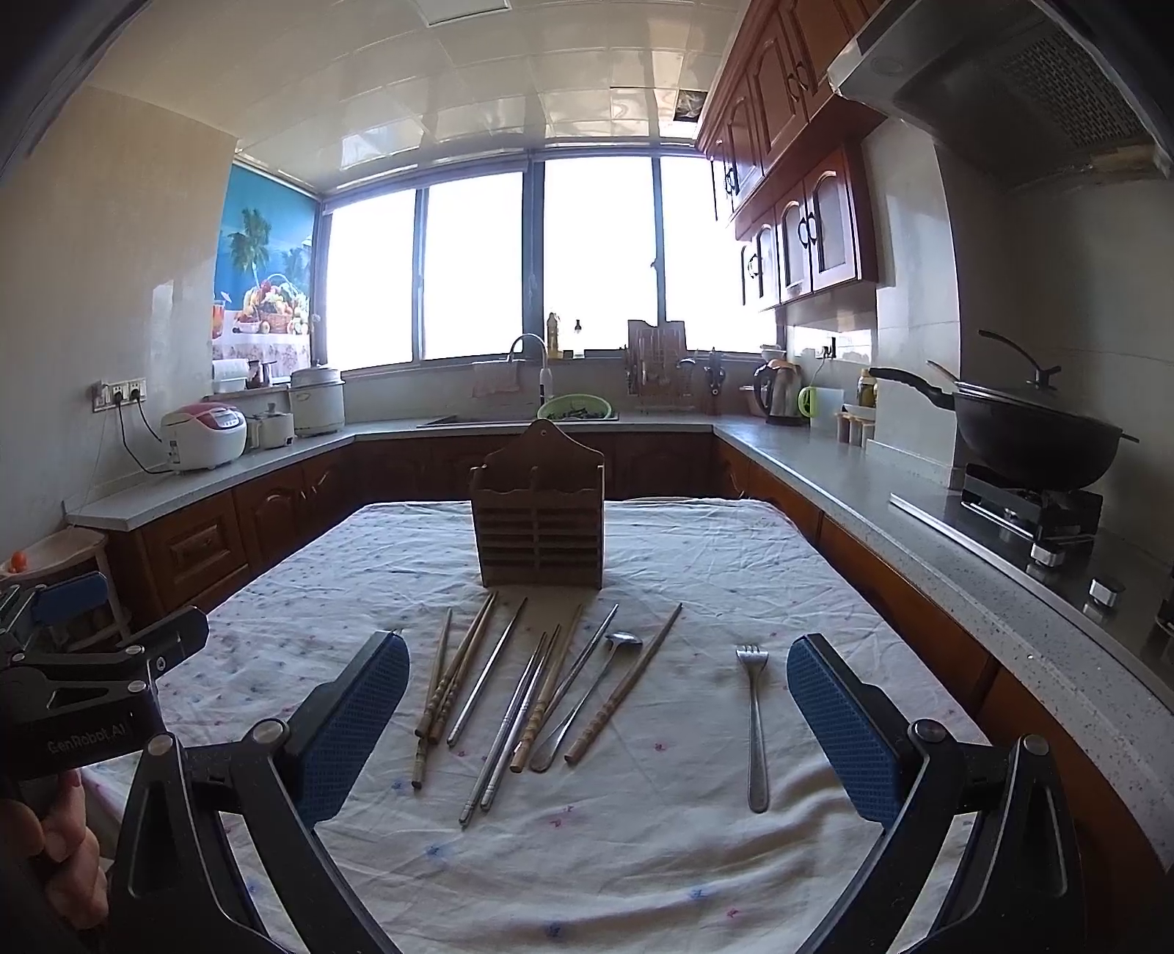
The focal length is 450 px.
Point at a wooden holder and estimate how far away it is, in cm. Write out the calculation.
Location: (536, 492)
Edge pixels: (536, 583), (537, 420)
Size in pixels = sqrt((537 - 536)^2 + (583 - 420)^2) = 163 px
Physical size ≈ 19.1 cm
Depth = focal length * physical size / size in pixels = 450 * 19.1 / 163 = 52.7 cm
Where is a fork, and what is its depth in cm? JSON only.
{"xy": [752, 657], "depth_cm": 35.2}
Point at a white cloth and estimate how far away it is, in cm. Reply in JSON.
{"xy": [642, 846], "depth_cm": 19.6}
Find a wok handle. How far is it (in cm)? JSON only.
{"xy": [939, 398], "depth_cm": 59.0}
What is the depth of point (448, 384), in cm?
214.0
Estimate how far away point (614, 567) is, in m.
0.560
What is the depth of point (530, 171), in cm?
195.9
